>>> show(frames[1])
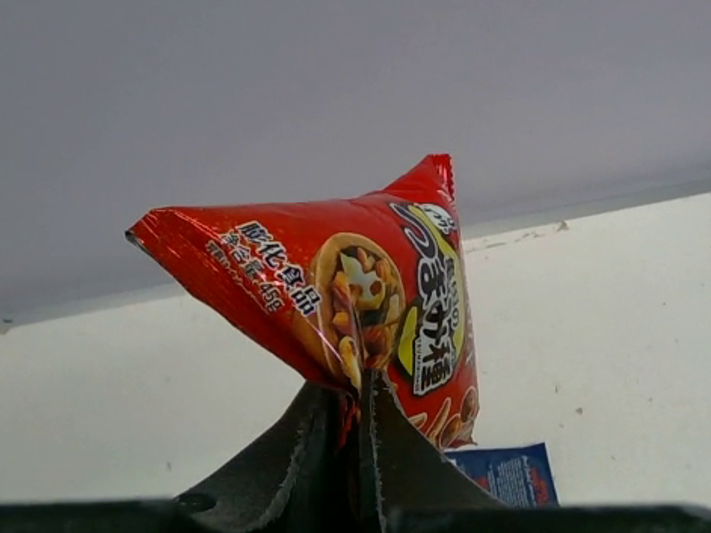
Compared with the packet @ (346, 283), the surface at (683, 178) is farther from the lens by 57.3 centimetres.
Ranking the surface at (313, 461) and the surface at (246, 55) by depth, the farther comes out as the surface at (246, 55).
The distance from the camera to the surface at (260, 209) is 12.0 centimetres.
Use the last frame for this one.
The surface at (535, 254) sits 61.6 centimetres from the camera.
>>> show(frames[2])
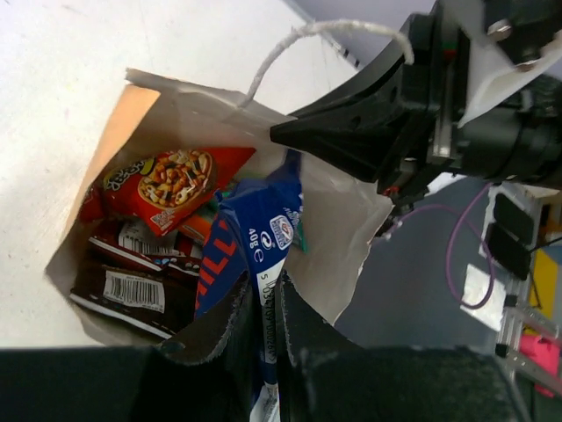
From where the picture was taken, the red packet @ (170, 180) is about 29.3 centimetres away.
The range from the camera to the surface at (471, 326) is 71.2 centimetres.
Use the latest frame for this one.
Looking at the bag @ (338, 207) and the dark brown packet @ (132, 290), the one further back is the bag.
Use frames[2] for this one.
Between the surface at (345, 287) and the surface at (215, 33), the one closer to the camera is the surface at (345, 287).
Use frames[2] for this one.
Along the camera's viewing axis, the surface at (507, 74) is 12.7 centimetres out.
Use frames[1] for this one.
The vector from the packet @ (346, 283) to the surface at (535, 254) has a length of 53.2 centimetres.
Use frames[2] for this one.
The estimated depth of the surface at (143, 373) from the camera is 3.2 centimetres.
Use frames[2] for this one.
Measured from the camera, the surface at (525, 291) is 81.6 centimetres away.
